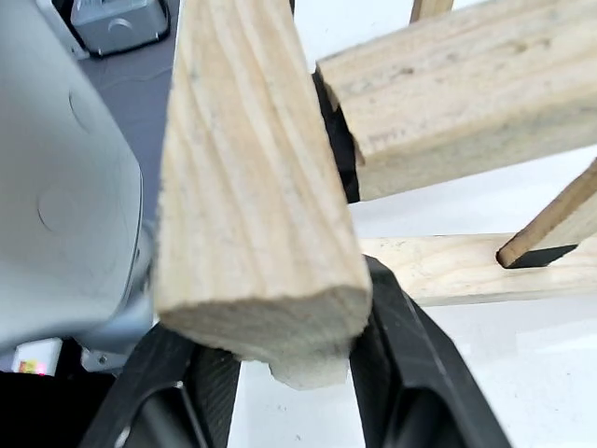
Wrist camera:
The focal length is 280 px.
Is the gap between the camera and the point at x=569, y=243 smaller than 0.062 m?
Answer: no
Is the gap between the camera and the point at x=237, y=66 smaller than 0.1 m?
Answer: yes
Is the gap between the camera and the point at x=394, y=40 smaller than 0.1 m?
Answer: yes
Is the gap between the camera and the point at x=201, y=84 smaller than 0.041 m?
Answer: no
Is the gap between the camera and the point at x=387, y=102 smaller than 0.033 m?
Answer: no
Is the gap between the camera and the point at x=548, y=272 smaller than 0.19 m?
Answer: yes
